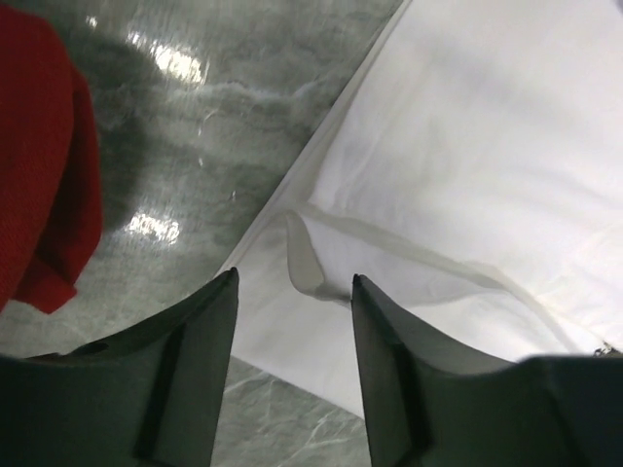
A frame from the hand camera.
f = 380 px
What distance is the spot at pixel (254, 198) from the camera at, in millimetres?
~179 millimetres
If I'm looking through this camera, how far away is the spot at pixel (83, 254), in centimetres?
~13.4 centimetres
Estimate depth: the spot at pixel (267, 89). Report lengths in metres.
~0.162 metres
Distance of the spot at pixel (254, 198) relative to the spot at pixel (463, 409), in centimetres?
~14.3 centimetres
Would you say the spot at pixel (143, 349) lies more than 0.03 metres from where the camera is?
Yep
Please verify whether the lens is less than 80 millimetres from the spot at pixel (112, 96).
Nope
